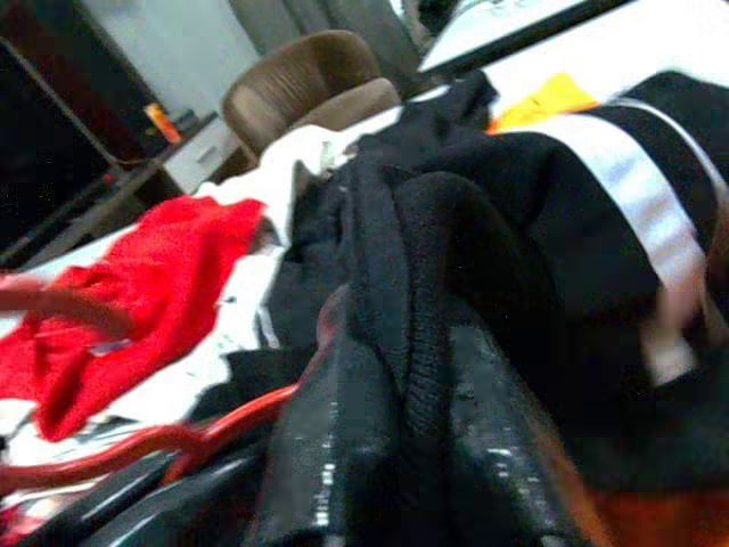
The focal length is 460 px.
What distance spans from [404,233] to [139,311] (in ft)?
1.11

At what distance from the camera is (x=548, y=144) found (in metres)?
0.13

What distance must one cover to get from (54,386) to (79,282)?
0.11 meters

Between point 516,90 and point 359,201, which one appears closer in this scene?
point 359,201

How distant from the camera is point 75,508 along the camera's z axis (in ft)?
0.31

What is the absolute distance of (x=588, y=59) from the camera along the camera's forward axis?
43.7 cm

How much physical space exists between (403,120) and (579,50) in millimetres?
190

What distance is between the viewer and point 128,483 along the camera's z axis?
0.316ft

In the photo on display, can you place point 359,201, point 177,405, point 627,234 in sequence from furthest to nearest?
point 177,405 → point 627,234 → point 359,201

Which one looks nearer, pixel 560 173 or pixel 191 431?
pixel 191 431

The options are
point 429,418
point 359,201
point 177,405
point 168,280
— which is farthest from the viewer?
point 168,280

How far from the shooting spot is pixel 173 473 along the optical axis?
3.84 inches

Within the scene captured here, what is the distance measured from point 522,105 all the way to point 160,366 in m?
0.39

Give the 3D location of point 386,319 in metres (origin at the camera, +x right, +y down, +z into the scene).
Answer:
(0.003, 0.007, 0.066)

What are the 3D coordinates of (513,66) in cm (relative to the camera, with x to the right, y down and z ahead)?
(17.0, -23.0, 52.2)

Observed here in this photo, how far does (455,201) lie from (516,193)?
5.4 cm

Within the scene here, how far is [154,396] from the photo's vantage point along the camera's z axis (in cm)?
30.5

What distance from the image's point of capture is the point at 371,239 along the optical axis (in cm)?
8.0

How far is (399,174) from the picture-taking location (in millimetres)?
101

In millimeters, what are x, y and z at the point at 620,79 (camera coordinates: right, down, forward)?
(211, -155, 375)

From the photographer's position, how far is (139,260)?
389 mm

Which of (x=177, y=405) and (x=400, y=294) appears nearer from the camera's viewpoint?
(x=400, y=294)

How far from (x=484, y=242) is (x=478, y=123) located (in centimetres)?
38.7
